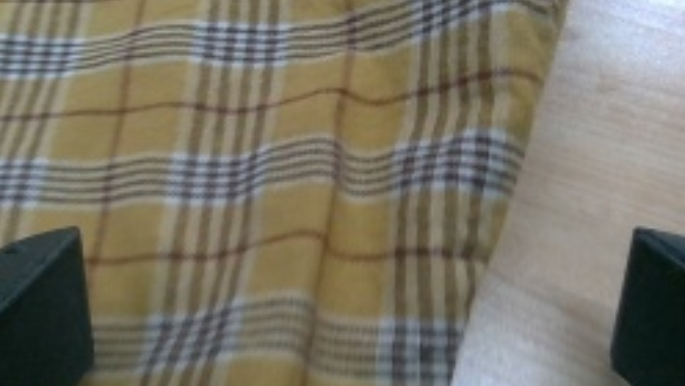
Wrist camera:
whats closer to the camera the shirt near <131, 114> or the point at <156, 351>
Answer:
The point at <156, 351>, it seems.
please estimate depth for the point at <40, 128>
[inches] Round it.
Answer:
That's 5 in.
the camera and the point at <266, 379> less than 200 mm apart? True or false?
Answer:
True
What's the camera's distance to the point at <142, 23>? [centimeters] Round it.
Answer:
13 cm, roughly.
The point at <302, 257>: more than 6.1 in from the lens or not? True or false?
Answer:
False
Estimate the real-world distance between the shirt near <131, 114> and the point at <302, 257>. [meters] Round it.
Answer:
0.05 m or so.
